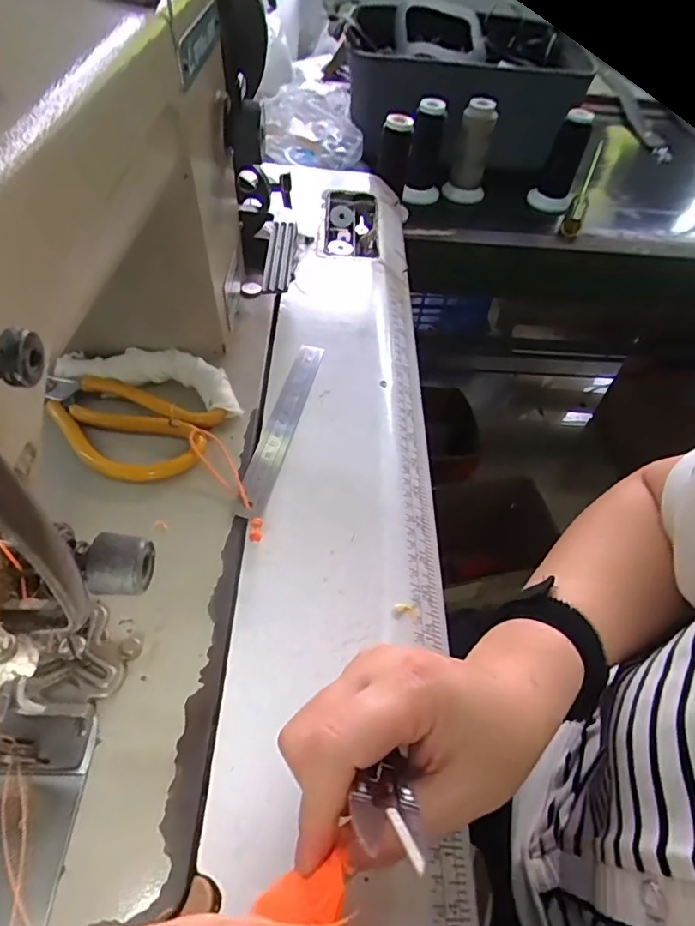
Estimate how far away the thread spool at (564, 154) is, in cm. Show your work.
Opposite edges: (591, 112), (541, 212)
Physical size ≈ 15.8 cm
Apparent size = √((591 - 541)² + (212 - 112)²) = 112 px
Focal length ≈ 540 px
Distance = focal length · physical size / apparent size = 540 · 15.8 / 112 = 76.2 cm
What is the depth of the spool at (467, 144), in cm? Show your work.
Opposite edges: (489, 98), (459, 204)
Physical size ≈ 15.6 cm
Apparent size = √((489 - 459)² + (204 - 98)²) = 110 px
Distance = focal length · physical size / apparent size = 540 · 15.6 / 110 = 76.6 cm
